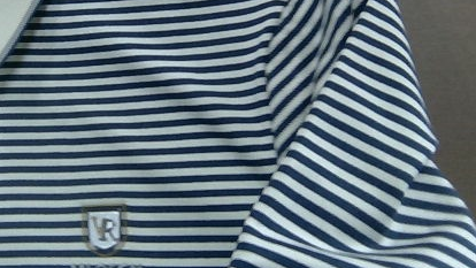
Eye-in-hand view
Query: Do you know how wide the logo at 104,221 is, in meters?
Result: 0.019 m, roughly.
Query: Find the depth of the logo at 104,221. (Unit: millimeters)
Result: Looks like 233 mm.
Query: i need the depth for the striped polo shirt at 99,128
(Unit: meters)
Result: I'd estimate 0.241 m.
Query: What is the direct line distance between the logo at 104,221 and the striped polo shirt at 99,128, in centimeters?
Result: They're about 4.1 cm apart.
